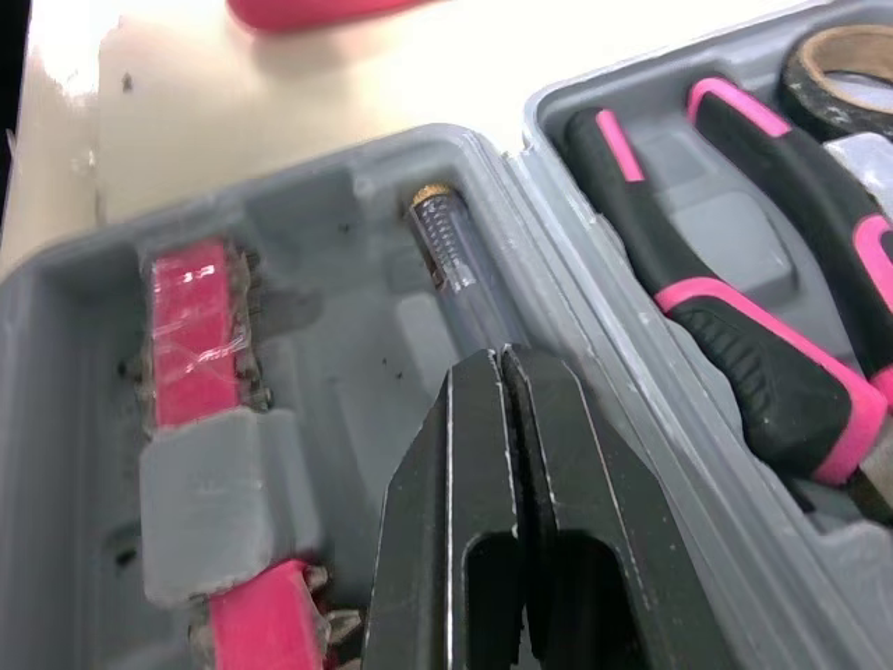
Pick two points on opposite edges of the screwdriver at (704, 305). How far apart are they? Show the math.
True span ~ 8.3 cm
Edges: (568, 162), (857, 465)
Span in pixels = sqrt((857 - 568)**2 + (465 - 162)**2) = 419 px
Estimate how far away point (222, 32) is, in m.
0.200
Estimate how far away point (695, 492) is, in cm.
8.5
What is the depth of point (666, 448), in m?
0.089
